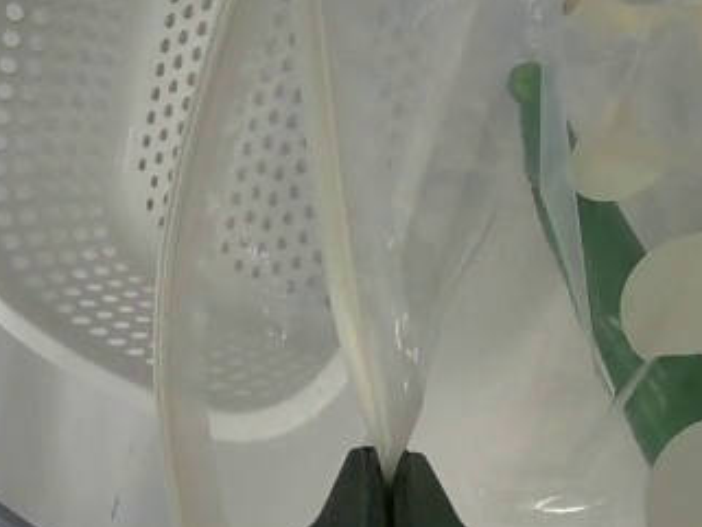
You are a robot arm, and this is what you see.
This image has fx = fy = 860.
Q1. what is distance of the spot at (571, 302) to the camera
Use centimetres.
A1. 33.5

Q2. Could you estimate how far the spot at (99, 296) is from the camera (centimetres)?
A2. 40.6

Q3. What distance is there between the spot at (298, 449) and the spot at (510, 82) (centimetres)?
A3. 19.2

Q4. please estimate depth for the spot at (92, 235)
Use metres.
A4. 0.440

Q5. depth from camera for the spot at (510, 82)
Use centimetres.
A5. 33.3

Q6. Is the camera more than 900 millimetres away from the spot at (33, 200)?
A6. no

